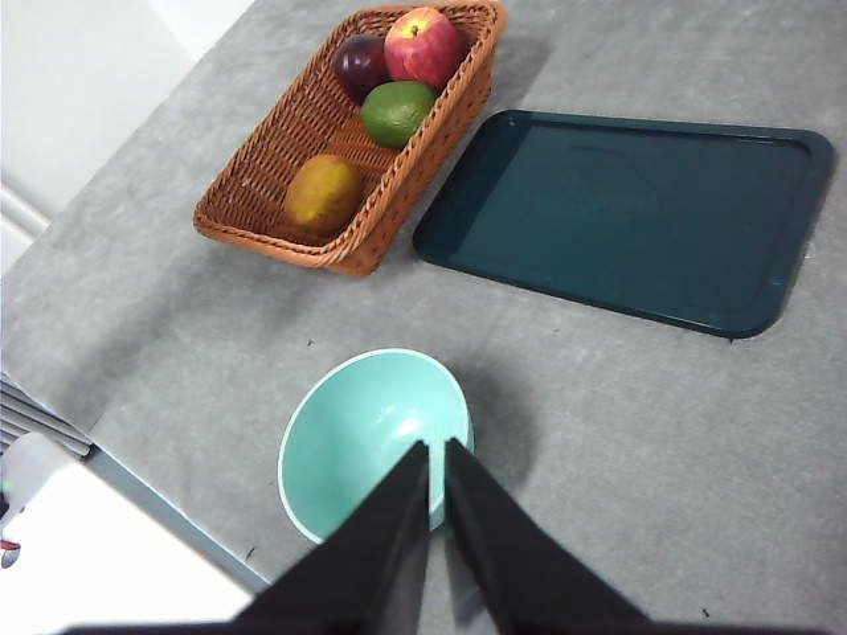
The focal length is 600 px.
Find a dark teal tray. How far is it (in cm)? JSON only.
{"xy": [678, 224], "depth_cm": 40.1}
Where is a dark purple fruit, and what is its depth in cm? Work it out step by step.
Pixel: (360, 58)
Edge pixels: (339, 83), (383, 47)
Size in the image = sqrt((383 - 339)**2 + (83 - 47)**2) = 57 px
Actual size ~ 5.4 cm
Distance = focal length * actual size / size in the image = 600 * 5.4 / 57 = 56.8 cm
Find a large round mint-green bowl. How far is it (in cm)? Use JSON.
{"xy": [389, 397], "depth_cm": 39.4}
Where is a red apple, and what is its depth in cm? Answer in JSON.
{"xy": [425, 52], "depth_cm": 50.7}
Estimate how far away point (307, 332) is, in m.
0.48
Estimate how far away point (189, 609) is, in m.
0.39
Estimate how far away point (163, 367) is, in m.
0.52
